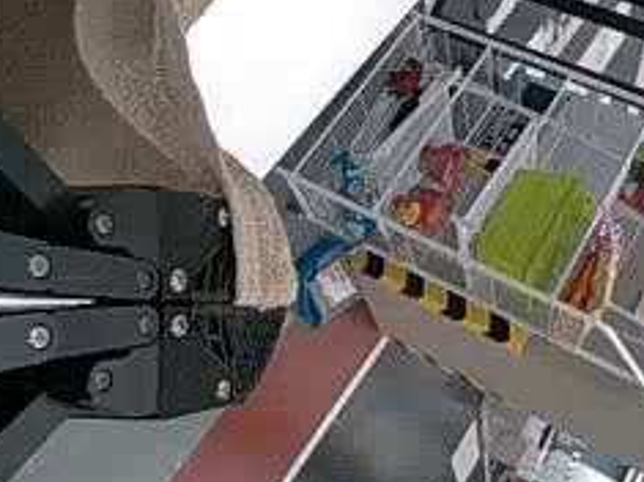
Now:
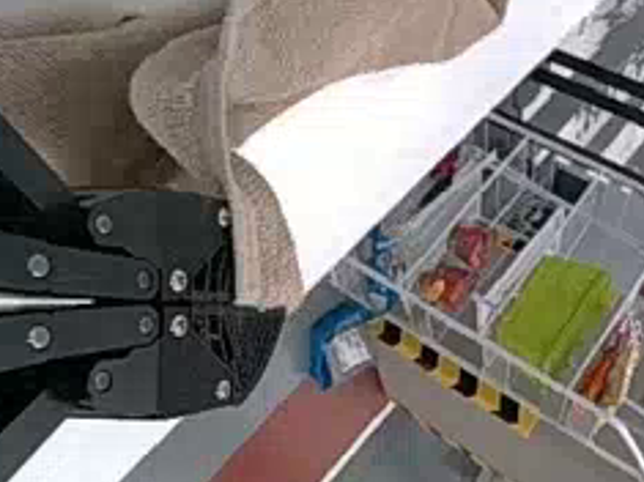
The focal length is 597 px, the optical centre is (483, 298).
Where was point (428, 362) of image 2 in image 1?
[415, 291]
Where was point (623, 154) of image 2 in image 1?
[598, 62]
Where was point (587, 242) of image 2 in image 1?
[561, 153]
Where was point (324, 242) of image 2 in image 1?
[259, 135]
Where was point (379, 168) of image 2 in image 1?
[308, 52]
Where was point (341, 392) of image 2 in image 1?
[331, 330]
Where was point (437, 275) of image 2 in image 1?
[411, 198]
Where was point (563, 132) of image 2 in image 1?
[531, 43]
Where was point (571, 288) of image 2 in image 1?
[547, 199]
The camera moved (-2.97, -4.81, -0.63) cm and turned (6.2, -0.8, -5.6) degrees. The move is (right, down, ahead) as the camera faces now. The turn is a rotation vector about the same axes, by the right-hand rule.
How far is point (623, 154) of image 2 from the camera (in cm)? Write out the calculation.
In image 1: (598, 62)
Lens distortion: small
With the camera's turn undone = (598, 62) rotated by (-6.2, 0.8, 5.6) degrees = (621, 145)
Shift in y = 145 - 154 = -9 px, too small to triangulate
Depth by eye ≈ 471.7 cm
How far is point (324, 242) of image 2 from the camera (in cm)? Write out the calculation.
In image 1: (259, 135)
Lens distortion: small
With the camera's turn undone = (259, 135) rotated by (-6.2, 0.8, 5.6) degrees = (287, 183)
Shift in y = 183 - 242 = -59 px
Pixels from centre = 183 - 298 = -115 px
Depth = (focal length × move down - pixels from centre × move ahead) / shift = (597 × (-4.81) - (-115) × (-0.63)) / (-59) = (-2871.57 - 72.45) / (-59) = -2944.02 / (-59) = 49.9 cm
